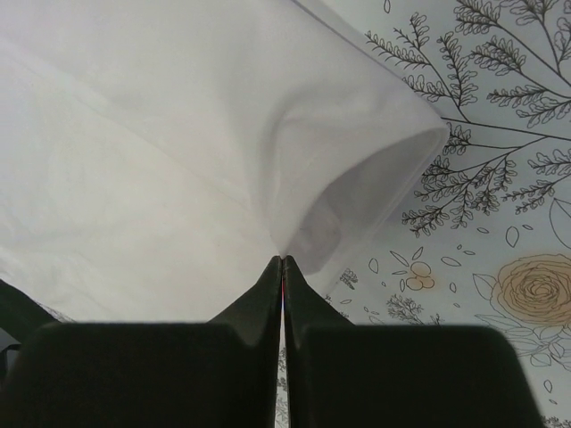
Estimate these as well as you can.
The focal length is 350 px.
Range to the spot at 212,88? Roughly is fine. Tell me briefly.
Looks like 17 centimetres.

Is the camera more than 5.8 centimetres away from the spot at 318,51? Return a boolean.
True

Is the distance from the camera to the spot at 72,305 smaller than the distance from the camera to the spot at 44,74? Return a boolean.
False

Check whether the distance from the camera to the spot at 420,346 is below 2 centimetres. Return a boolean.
False

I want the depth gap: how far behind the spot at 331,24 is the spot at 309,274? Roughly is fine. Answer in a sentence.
It's 6 centimetres farther away.

